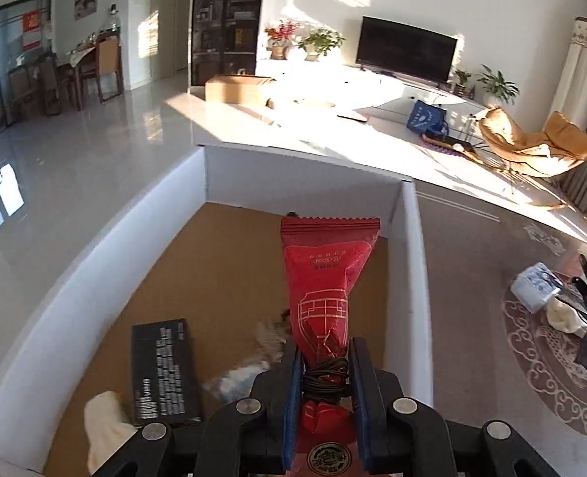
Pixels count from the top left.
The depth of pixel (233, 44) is 2.71 metres.
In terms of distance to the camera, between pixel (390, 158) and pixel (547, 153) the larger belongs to pixel (390, 158).
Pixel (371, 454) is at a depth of 0.06 metres.
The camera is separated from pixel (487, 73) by 2.16 metres.
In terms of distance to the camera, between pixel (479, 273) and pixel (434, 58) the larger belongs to pixel (434, 58).
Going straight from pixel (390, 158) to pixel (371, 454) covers 2.11 metres.
